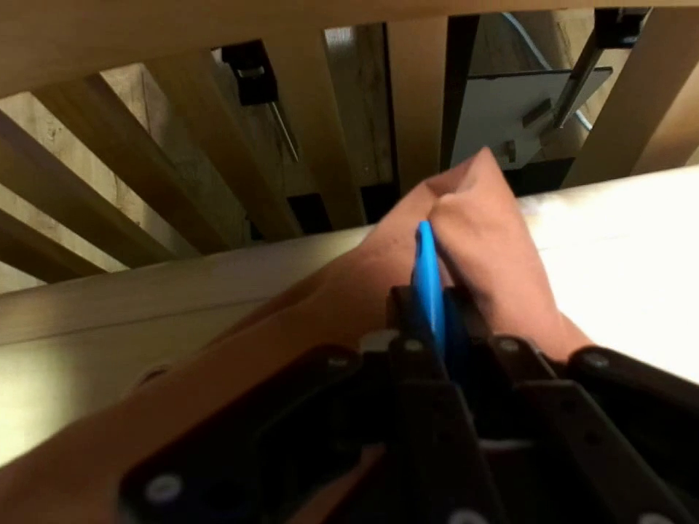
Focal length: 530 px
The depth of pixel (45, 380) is 8 in.
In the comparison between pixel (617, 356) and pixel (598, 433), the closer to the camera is pixel (598, 433).
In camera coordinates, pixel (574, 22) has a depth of 44 in.
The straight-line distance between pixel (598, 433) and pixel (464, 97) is 24 in.
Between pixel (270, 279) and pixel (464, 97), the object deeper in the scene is pixel (464, 97).
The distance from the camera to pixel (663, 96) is 8 in.
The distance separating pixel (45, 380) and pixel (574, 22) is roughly 47 in.
